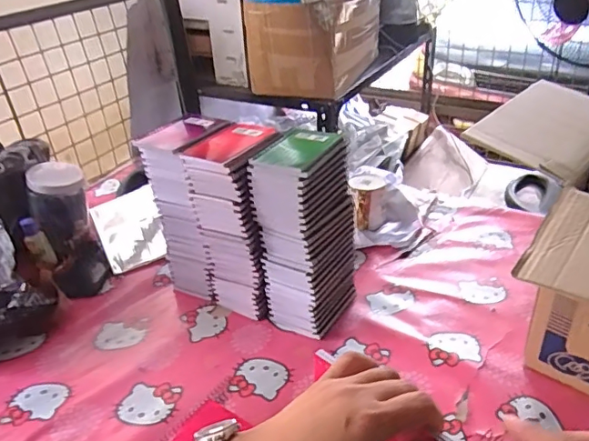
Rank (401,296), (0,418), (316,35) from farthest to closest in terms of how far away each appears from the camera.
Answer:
(316,35)
(401,296)
(0,418)

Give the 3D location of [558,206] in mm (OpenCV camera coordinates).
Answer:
(294, -15, 560)

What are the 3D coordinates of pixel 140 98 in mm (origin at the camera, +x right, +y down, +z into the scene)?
(-398, -317, 1422)

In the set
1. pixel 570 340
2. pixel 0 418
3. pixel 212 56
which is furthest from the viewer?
pixel 212 56

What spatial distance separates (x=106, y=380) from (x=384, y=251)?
1.718ft

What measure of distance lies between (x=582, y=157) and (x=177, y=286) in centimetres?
66.7

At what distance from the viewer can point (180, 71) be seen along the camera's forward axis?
140.6 centimetres

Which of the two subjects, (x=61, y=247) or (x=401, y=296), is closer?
(x=401, y=296)

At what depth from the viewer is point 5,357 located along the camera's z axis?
0.83 meters

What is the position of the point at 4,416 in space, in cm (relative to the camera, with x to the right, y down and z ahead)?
(-39.1, 26.7, 72.8)

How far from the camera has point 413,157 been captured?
1.82 metres

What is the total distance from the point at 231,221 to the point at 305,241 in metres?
0.12

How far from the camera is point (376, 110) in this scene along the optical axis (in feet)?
6.74

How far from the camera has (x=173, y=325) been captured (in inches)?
34.20

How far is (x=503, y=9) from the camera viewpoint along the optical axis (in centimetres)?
192.2

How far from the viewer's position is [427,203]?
1.13m

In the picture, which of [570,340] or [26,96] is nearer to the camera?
[570,340]

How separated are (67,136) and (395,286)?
2.741ft

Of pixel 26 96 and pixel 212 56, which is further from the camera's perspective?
pixel 212 56

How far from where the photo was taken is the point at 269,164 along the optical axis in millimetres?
701

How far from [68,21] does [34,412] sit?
855 millimetres

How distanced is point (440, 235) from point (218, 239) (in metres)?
0.46

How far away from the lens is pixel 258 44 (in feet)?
4.14
